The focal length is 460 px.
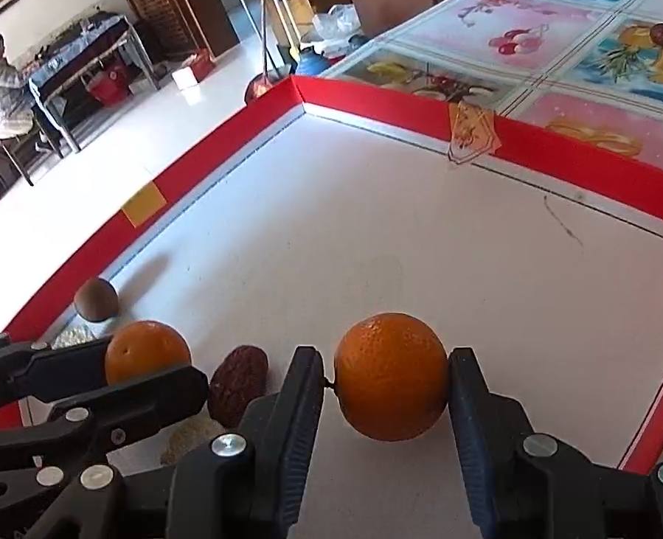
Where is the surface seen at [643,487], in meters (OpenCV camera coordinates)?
(0.056, 0.042, 0.063)

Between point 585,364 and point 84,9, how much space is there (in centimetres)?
498.0

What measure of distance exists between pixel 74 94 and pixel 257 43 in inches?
66.88

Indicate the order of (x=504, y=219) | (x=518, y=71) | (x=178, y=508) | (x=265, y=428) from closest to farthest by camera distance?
(x=178, y=508) < (x=265, y=428) < (x=504, y=219) < (x=518, y=71)

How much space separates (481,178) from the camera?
0.195 m

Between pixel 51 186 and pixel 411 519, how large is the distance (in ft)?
11.303

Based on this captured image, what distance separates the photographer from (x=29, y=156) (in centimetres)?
309.6

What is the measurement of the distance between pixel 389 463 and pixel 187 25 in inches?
151.09

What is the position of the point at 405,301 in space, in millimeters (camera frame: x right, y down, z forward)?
(27, 12, 168)

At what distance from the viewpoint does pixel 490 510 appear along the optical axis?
67 millimetres

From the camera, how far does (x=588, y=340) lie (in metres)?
0.130

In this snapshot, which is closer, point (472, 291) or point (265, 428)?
point (265, 428)

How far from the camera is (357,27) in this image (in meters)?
1.626

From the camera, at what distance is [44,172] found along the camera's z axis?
3111 mm

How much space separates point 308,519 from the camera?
126 mm

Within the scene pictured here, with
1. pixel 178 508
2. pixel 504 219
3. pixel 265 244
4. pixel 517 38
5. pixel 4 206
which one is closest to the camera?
pixel 178 508

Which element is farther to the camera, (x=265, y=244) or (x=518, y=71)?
(x=518, y=71)

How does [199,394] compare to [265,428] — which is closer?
[265,428]

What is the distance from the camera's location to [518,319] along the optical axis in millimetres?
146

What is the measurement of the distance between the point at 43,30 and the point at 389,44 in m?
4.702

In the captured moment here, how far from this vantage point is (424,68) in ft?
0.957

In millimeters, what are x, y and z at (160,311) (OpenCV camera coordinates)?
(-84, 21, 212)

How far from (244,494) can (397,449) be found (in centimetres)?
7.0
